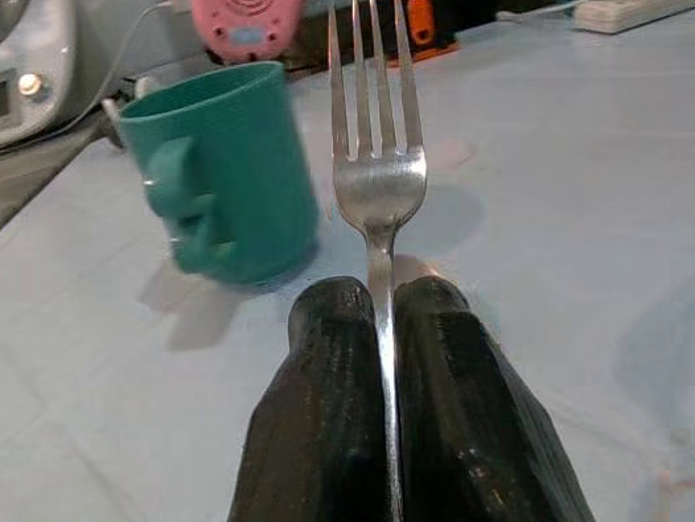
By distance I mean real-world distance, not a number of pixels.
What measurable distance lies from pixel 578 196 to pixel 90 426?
242mm

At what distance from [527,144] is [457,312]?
0.920 ft

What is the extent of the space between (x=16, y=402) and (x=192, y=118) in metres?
0.150

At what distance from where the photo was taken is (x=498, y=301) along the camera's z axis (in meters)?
0.210

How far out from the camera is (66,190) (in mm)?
514

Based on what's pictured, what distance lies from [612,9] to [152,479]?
534 mm

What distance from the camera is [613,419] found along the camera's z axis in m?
0.154

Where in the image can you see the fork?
(374, 161)

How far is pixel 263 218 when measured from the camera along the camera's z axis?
0.766 ft

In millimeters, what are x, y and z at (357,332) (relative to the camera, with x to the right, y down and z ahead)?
(1, 10, 77)

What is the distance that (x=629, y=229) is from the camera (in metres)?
0.232

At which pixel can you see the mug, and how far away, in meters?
[233,176], 0.218 meters

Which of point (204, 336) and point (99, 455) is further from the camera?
point (204, 336)

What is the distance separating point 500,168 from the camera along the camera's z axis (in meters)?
0.312

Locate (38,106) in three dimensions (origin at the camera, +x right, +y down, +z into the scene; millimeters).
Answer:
(-418, -209, 716)

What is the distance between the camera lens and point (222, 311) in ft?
0.835

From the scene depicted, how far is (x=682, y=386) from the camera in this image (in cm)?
15.8

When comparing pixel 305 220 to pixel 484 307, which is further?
pixel 305 220

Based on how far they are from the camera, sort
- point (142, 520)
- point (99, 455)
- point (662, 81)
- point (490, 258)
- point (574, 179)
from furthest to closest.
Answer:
1. point (662, 81)
2. point (574, 179)
3. point (490, 258)
4. point (99, 455)
5. point (142, 520)
